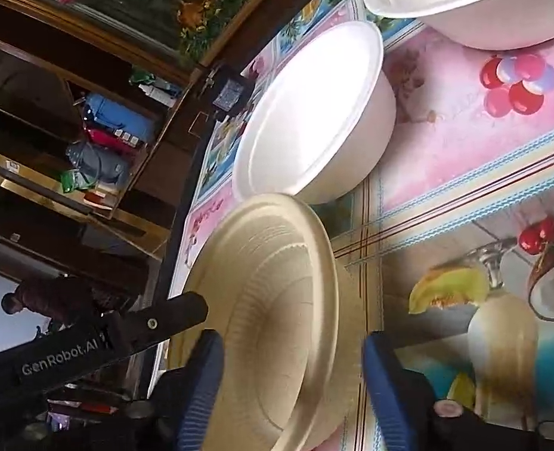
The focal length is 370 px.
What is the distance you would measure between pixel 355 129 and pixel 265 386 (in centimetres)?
14.3

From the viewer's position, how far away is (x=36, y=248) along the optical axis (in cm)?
314.1

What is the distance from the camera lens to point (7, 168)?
68.93 inches

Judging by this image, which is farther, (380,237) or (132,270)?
(132,270)

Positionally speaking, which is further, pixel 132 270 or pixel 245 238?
pixel 132 270

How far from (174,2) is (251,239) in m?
1.27

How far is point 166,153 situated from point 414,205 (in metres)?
1.43

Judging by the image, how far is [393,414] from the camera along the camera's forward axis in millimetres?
78

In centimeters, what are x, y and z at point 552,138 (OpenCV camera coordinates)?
(10.6, -3.5, 11.0)

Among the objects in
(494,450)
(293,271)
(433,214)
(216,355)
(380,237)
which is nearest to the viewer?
(494,450)

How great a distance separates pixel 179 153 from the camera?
1456 mm

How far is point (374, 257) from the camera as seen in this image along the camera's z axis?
0.17 metres

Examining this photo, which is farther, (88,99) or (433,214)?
(88,99)

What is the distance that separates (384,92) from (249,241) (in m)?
0.11

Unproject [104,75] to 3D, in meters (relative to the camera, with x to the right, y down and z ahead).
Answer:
(-0.752, -0.657, 1.382)

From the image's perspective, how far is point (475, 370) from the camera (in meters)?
0.11

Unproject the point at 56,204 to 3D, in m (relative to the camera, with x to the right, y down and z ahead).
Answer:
(-1.426, -0.150, 2.067)

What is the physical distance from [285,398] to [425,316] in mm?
87

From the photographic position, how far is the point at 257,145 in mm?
252

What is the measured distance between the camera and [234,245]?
209mm

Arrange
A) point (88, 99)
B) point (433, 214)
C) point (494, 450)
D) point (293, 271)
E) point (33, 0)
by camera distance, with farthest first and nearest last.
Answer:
point (88, 99) > point (33, 0) > point (293, 271) > point (433, 214) > point (494, 450)

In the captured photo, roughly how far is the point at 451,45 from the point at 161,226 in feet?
6.95

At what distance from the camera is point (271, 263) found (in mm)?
209
